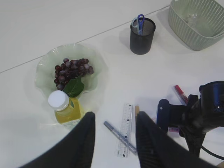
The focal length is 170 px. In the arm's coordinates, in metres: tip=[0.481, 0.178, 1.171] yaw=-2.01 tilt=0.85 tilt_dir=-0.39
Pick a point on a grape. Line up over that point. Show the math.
Grape: pixel (72, 67)
Spot straight below the gripper: (121, 157)
Error right in the image: about -0.150 m
Error up in the image: about 0.250 m
Image right, in the arm's axes = (cos(yaw), sin(yaw)) = (cos(-2.01), sin(-2.01)) = (-0.425, -0.905)
Image up, in the arm's axes = (-sin(yaw), cos(yaw)) = (0.905, -0.425)
Move = error right * image right + error up * image up = -0.150 * (-0.425, -0.905) + 0.250 * (0.905, -0.425) = (0.290, 0.030) m
Goal = tip + move = (0.481, 0.178) + (0.290, 0.030) = (0.771, 0.208) m
Distance to move = sqrt(0.290^2 + 0.030^2) = 0.292 m
Lined up already (within 0.02 m)? 0.292 >= 0.02, so no
